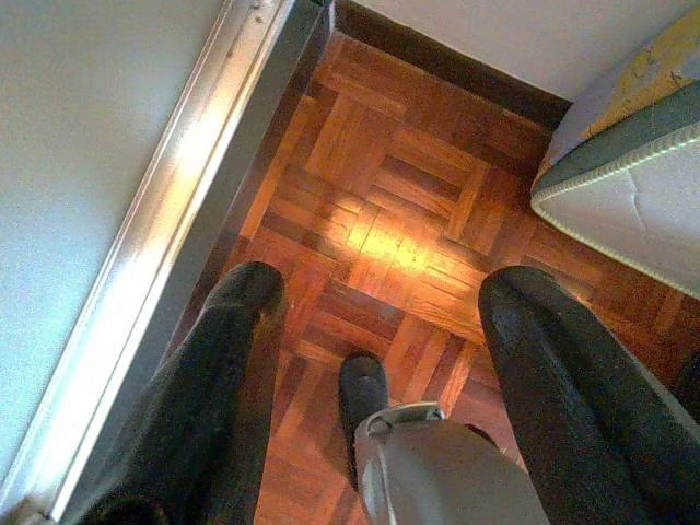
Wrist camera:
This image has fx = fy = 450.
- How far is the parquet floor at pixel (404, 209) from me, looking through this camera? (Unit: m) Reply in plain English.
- From where the picture was taken, the parquet floor at pixel (404, 209) is about 0.663m away.
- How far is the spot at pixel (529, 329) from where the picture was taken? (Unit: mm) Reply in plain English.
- The spot at pixel (529, 329) is at a depth of 78mm.
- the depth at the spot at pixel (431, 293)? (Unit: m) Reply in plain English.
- The spot at pixel (431, 293) sits 0.663m from the camera.
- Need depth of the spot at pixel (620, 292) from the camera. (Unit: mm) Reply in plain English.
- The estimated depth of the spot at pixel (620, 292) from the camera is 669mm.
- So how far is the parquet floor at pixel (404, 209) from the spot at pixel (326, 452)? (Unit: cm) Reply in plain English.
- Measured in 3D, the distance from the parquet floor at pixel (404, 209) to the spot at pixel (326, 452) is 37.4cm.
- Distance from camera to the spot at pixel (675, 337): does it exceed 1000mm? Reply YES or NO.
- NO.
